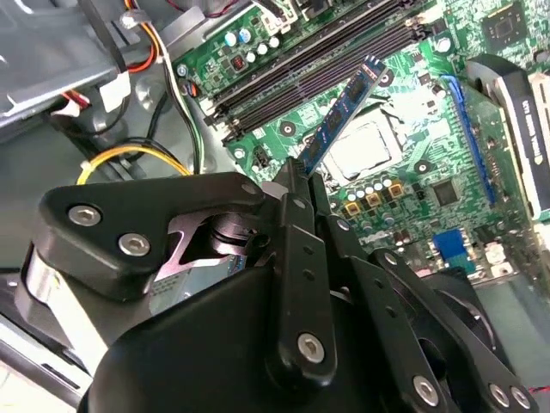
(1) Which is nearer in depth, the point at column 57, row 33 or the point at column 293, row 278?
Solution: The point at column 293, row 278.
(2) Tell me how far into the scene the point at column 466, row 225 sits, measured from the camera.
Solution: Approx. 28.0 centimeters.
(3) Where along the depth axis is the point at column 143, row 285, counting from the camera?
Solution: Approx. 7.3 centimeters.
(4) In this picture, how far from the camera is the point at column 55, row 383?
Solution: Approx. 19.1 centimeters.
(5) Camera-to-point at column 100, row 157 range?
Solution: Approx. 21.6 centimeters.
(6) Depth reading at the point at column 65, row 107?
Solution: Approx. 19.8 centimeters.
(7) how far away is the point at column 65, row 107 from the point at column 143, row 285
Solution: Approx. 17.3 centimeters.
